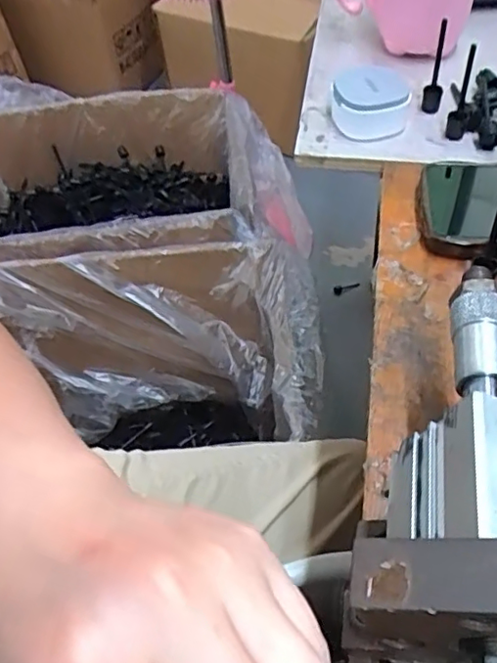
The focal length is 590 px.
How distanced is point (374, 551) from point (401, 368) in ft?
0.53

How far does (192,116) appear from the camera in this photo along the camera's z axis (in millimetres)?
1039

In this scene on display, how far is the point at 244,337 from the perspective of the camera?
82.3 cm

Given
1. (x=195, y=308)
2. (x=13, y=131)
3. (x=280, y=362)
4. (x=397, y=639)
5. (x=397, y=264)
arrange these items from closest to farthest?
(x=397, y=639), (x=397, y=264), (x=280, y=362), (x=195, y=308), (x=13, y=131)

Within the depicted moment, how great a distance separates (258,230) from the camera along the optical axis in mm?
832

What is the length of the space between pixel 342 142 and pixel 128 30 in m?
1.57

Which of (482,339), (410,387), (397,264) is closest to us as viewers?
(482,339)

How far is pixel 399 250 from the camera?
0.36 metres

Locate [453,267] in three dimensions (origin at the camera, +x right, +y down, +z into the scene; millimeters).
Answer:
(124, -38, 346)

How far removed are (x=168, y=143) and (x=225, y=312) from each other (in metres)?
0.40

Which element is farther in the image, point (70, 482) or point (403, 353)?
point (403, 353)

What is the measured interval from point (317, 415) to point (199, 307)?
0.931ft

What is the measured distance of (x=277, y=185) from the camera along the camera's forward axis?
3.554ft

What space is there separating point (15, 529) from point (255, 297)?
1.986 ft

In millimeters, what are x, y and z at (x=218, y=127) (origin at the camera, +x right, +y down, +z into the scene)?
(-43, -336, 1041)

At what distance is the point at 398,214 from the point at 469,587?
0.946 feet

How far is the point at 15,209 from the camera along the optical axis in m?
1.09

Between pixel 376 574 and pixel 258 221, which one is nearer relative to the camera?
pixel 376 574

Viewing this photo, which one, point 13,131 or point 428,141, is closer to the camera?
point 428,141

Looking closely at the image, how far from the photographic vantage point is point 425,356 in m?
0.31

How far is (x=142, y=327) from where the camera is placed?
0.85 m

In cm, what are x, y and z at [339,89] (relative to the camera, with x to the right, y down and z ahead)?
(6.7, -17.0, 43.3)

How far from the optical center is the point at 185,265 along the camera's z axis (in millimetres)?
788
